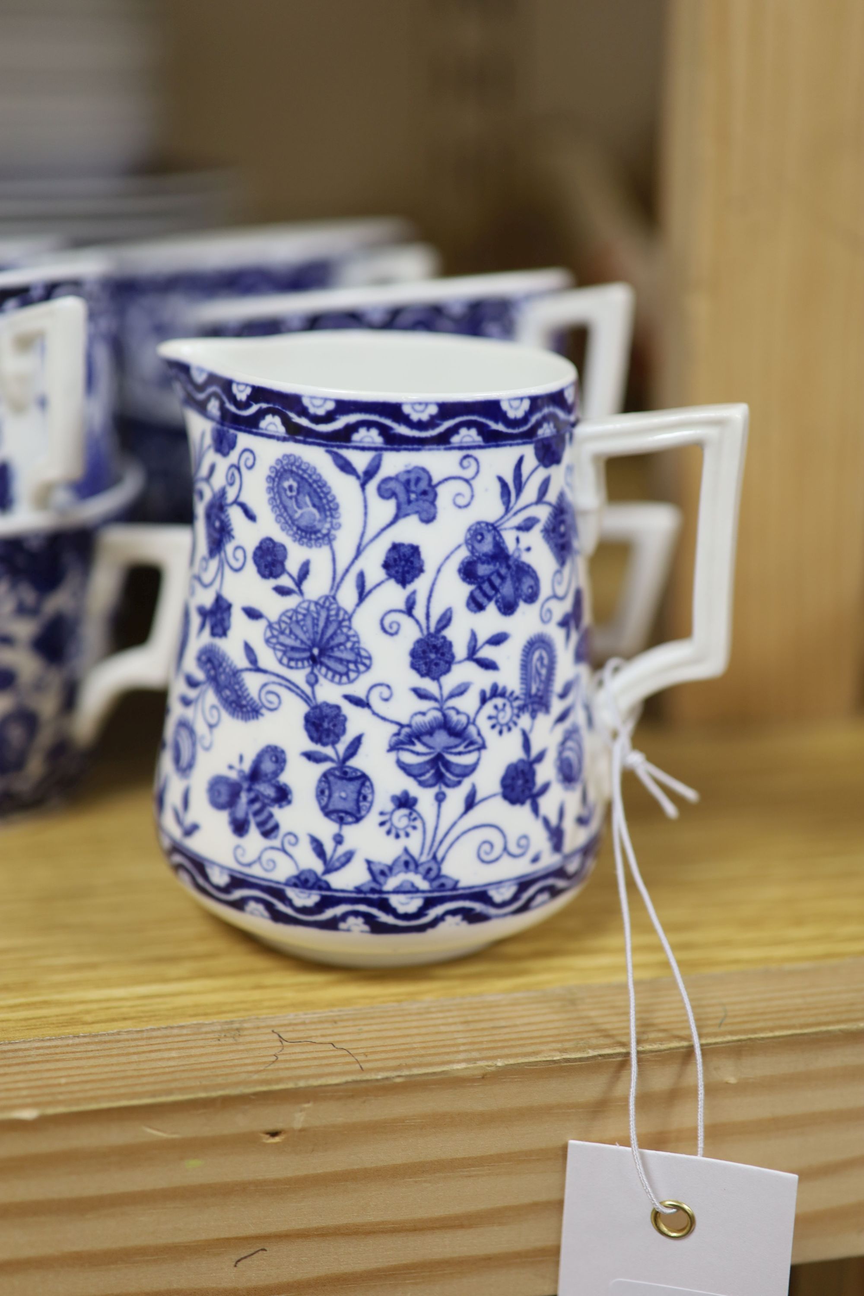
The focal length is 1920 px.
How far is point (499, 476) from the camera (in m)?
0.260
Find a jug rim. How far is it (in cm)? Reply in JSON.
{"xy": [372, 360], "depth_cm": 29.6}
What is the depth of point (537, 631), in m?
0.266
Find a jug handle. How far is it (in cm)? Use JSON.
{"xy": [707, 537], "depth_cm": 27.5}
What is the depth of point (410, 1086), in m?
0.259
